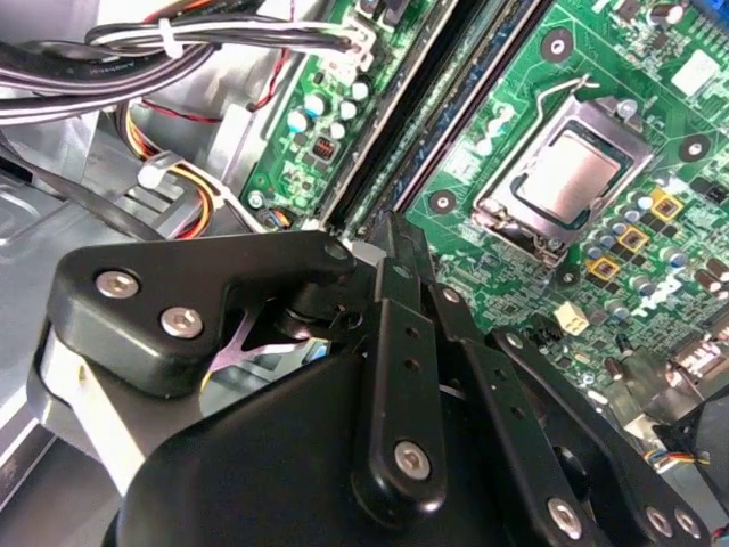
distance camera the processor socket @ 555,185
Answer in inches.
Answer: Somewhere near 7.6 inches.
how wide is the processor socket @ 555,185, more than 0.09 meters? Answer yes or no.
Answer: no
